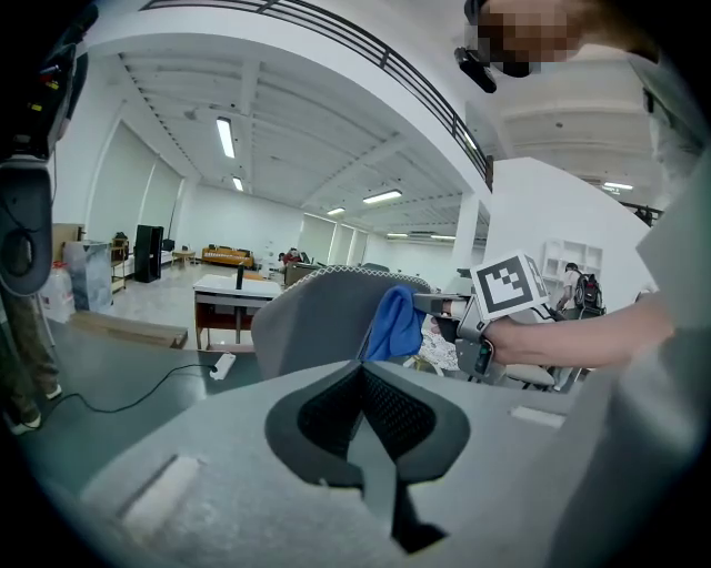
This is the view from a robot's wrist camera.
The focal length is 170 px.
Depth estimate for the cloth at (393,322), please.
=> 30.9 centimeters
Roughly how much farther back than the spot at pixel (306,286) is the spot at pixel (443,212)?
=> 366.5 centimeters
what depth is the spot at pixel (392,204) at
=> 441.9 centimeters
